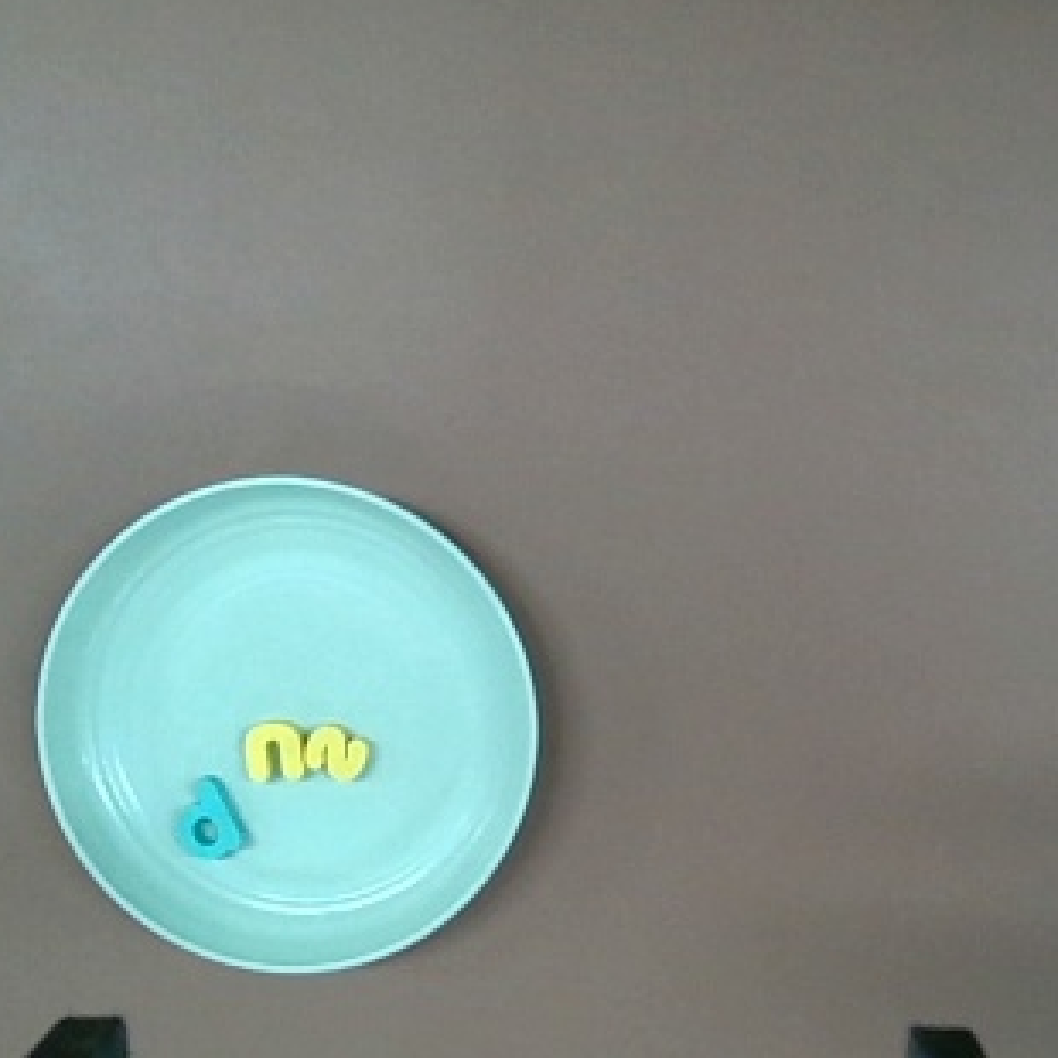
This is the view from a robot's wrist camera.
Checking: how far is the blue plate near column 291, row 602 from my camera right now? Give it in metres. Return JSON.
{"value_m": 0.534}
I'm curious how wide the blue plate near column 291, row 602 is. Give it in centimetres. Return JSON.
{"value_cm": 19.8}
